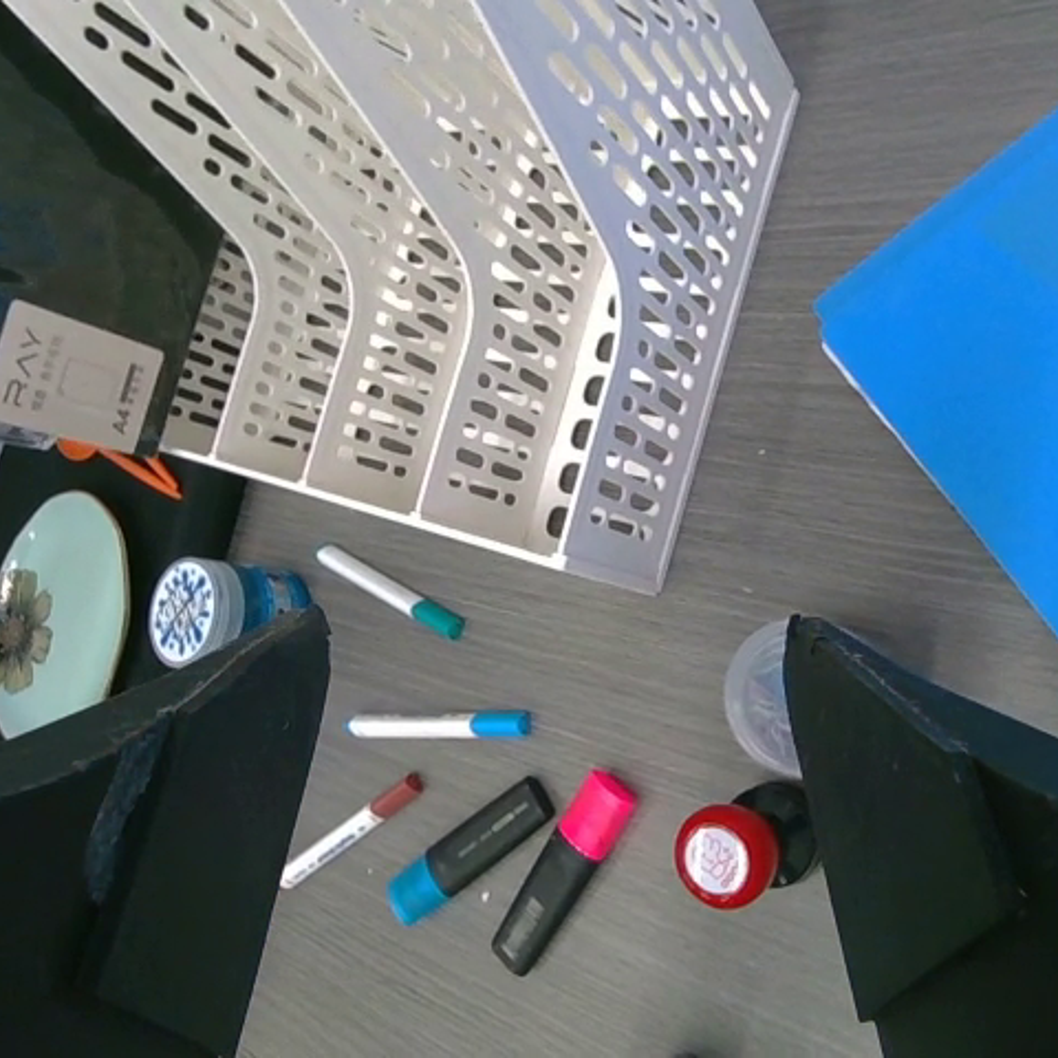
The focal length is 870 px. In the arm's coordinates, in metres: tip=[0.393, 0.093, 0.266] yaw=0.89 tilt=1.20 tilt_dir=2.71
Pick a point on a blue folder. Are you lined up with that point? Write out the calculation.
Blue folder: at (1054, 336)
Going straight down, the gripper lands at: (872, 703)
Error right in the picture ≈ 0.083 m
Error up in the picture ≈ 0.139 m
Picture right, in the arm's axes = (cos(yaw), sin(yaw)) = (cos(0.89), sin(0.89)) = (0.629, 0.777)
Picture up, in the arm's axes = (-sin(yaw), cos(yaw)) = (-0.777, 0.629)
Move = error right × picture right + error up × picture up = 0.083 × (0.629, 0.777) + 0.139 × (-0.777, 0.629) = (-0.056, 0.152) m
Goal = tip + move = (0.393, 0.093) + (-0.056, 0.152) = (0.337, 0.245) m
Distance to move = √((-0.056)² + 0.152²) = 0.162 m
Lined up (within 0.02 m)? 0.162 ≥ 0.02, so no
